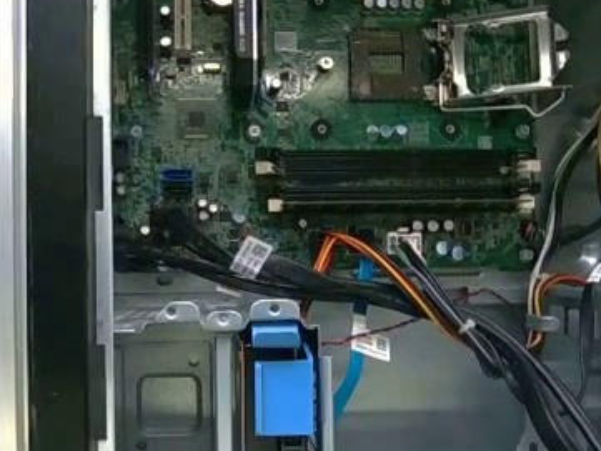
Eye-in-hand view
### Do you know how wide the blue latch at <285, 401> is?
2.1 cm

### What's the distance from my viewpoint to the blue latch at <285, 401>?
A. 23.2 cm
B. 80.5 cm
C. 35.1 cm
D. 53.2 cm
A

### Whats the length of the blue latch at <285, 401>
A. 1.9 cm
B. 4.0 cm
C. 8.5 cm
B

